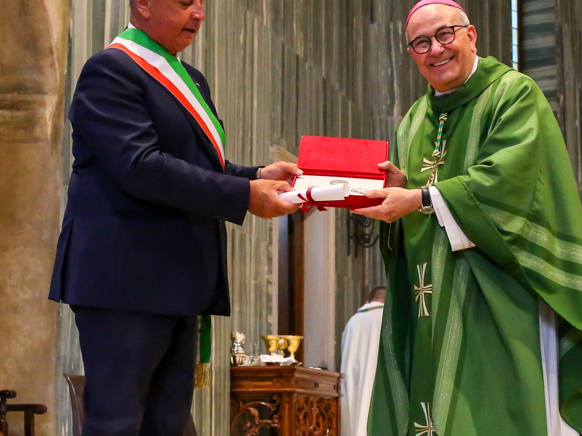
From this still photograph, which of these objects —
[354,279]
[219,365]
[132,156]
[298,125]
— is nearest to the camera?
[132,156]

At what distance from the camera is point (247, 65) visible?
9243mm

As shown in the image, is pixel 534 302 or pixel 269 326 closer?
pixel 534 302

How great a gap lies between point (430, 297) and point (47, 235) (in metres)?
4.39

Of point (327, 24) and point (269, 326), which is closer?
point (269, 326)

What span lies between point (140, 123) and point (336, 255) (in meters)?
8.80

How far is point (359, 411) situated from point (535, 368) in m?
6.08

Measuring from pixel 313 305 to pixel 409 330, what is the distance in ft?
26.2

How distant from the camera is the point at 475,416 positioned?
3522 millimetres

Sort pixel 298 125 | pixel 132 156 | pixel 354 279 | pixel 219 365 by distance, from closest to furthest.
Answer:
pixel 132 156
pixel 219 365
pixel 298 125
pixel 354 279

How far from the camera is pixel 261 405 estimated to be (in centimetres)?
878

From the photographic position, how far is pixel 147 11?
358cm

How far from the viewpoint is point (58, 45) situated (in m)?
7.73

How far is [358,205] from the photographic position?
3.49 m

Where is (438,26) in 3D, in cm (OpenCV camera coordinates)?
(42, -55, 374)

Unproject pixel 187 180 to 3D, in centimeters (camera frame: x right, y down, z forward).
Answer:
(-27, -10, 337)

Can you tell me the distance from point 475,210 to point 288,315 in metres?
8.09

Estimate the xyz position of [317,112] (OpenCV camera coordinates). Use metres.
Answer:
(0.23, -0.93, 11.56)

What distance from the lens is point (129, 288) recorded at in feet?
11.1

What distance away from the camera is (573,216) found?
3.77 meters

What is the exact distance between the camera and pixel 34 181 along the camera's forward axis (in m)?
7.71

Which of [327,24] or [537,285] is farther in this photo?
[327,24]

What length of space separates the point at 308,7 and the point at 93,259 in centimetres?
820
